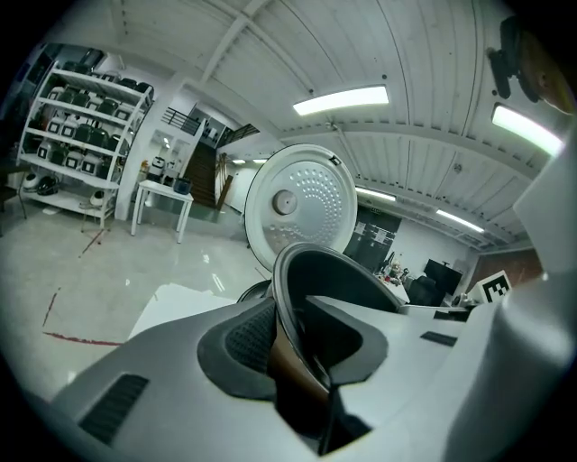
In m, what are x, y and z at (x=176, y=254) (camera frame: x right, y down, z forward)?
(-1.601, 0.329, 1.587)

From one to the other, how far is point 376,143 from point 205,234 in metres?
3.77

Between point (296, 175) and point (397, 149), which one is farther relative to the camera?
point (397, 149)

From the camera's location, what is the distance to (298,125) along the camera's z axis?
7.803 feet

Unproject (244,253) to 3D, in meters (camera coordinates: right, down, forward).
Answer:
(-0.908, 0.454, 2.672)

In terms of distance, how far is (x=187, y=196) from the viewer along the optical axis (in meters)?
1.75

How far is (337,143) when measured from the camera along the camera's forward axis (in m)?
2.43

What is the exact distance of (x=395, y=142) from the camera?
1624 mm

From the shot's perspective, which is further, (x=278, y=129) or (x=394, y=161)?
(x=278, y=129)

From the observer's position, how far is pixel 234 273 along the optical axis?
184.9cm

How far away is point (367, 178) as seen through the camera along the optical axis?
10.600 feet

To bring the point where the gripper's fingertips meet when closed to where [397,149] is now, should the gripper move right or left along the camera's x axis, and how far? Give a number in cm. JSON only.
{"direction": "right", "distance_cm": 182.3}

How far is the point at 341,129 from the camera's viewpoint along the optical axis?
1849 mm

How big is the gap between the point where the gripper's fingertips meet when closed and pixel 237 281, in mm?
1846

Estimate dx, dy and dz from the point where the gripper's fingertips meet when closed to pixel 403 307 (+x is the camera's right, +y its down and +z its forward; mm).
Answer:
(152, 54, 32)

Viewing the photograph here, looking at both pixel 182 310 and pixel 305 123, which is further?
pixel 305 123

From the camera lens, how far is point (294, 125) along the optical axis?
243.2 cm

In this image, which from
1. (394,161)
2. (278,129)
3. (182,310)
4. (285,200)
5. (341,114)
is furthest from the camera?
(278,129)

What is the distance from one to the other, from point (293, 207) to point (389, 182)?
3.79 m

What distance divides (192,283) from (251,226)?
5.266 ft

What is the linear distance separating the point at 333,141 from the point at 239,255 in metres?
2.95

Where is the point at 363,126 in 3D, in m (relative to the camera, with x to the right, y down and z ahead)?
(1.118, -1.568, 1.600)

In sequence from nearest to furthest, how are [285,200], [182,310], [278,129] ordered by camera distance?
[285,200]
[182,310]
[278,129]

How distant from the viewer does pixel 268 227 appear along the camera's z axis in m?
0.23

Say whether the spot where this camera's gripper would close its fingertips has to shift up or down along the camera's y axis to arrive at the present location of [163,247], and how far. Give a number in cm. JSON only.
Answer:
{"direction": "down", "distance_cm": 19.0}

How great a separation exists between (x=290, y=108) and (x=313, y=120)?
1.508 feet

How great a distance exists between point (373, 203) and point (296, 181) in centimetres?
466.0
